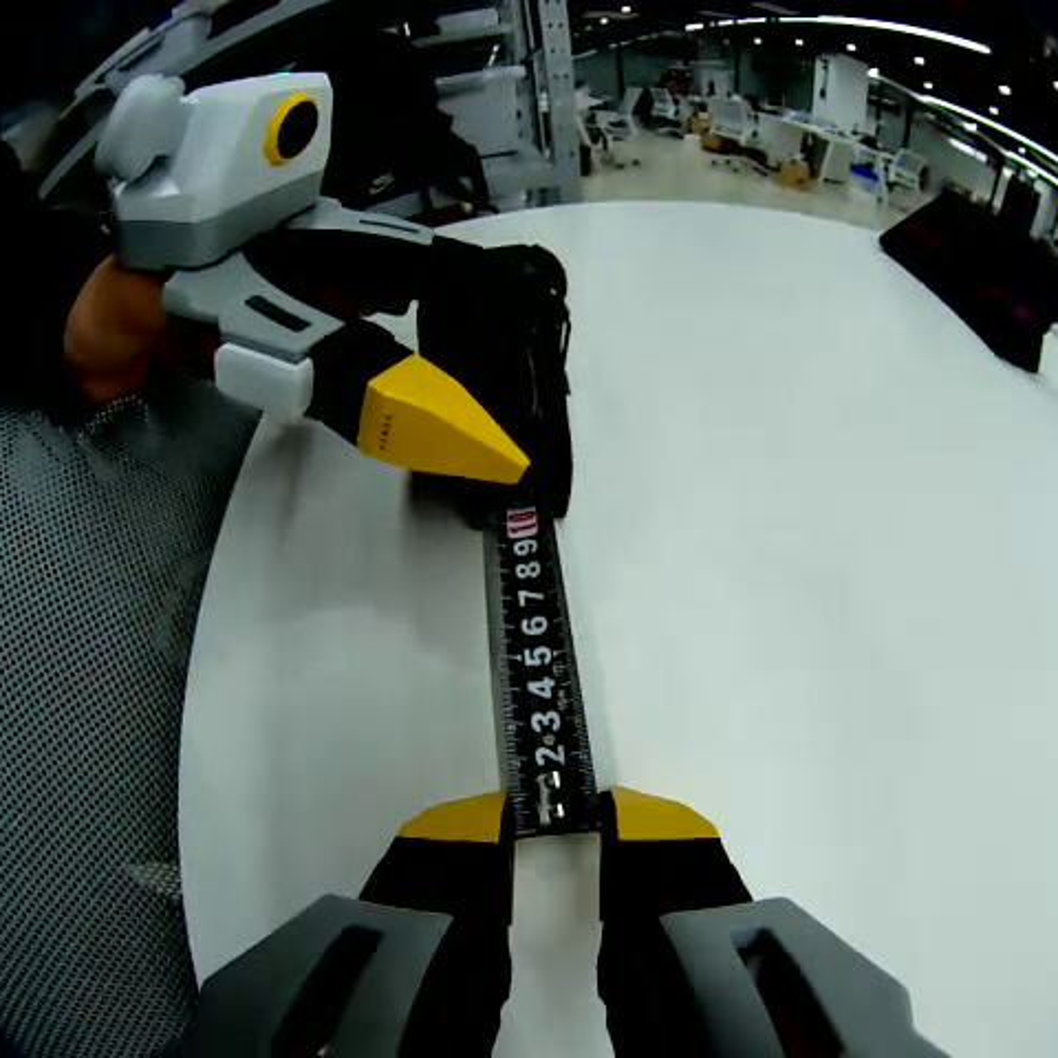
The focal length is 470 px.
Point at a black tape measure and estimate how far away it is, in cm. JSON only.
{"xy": [541, 717], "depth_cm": 11.6}
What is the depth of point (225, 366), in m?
0.10
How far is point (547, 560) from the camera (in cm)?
13.7
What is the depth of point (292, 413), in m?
0.11
